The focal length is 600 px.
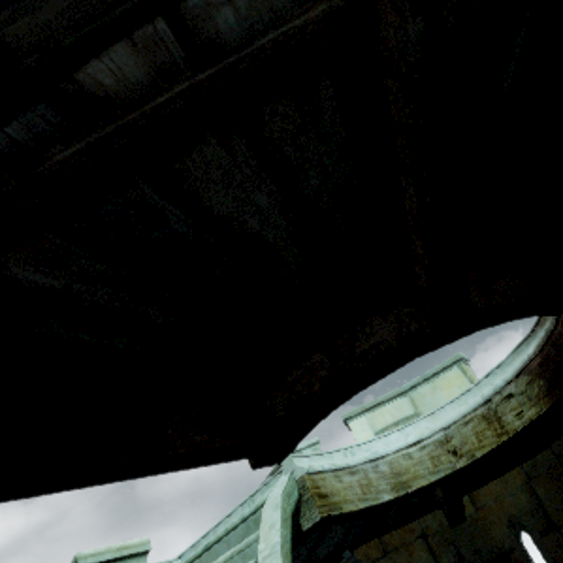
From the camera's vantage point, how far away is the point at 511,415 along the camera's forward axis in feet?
23.0

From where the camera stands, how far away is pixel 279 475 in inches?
286

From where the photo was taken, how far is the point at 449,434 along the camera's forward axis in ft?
24.1

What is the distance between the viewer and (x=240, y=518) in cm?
710

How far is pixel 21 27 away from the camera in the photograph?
2100 mm

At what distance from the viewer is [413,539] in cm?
954

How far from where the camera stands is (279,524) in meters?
6.29

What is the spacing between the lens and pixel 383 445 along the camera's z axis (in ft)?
24.4

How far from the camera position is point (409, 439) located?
7371 mm
